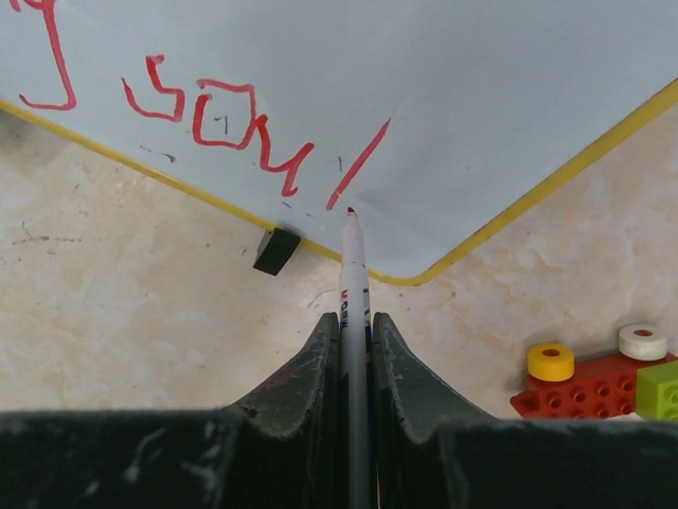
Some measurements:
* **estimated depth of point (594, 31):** 11 cm.
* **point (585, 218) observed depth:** 27 cm.
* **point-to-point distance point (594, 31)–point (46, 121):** 21 cm.
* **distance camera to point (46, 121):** 20 cm.
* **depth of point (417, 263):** 21 cm.
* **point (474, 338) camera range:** 28 cm.
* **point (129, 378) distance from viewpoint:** 26 cm.
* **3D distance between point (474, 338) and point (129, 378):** 20 cm.
